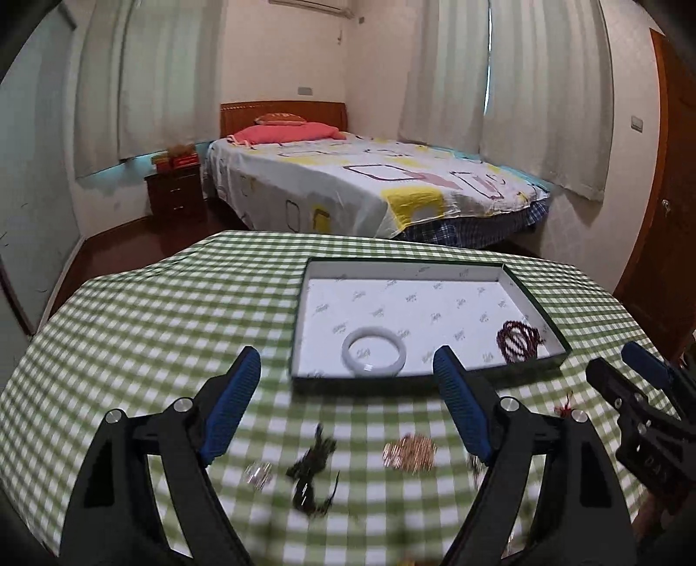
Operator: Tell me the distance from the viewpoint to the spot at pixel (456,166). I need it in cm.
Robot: 119.3 cm
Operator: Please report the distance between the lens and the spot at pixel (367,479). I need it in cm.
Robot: 17.0 cm
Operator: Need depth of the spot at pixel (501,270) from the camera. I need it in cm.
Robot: 41.0 cm
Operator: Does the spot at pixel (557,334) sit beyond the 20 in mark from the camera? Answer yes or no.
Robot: no
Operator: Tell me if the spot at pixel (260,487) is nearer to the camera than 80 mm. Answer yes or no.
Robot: no
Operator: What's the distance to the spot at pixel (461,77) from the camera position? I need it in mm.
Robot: 1372 mm
